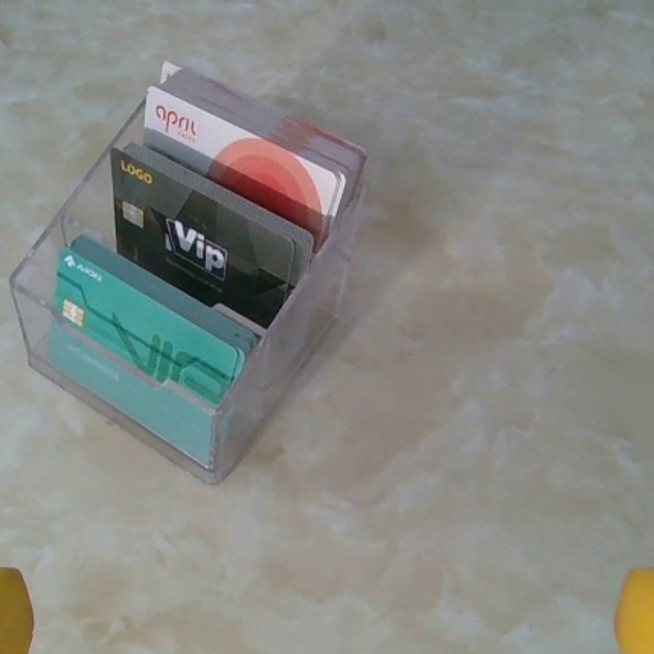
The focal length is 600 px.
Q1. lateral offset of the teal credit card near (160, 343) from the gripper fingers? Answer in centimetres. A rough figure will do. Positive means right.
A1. -6

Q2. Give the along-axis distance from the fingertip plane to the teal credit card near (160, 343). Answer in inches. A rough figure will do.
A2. 5

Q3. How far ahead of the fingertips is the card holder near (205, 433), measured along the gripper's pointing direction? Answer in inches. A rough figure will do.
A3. 5

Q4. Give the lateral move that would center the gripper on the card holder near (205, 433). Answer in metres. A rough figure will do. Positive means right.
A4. -0.04

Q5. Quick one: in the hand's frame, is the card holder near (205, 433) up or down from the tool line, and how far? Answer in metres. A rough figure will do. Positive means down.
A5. 0.05

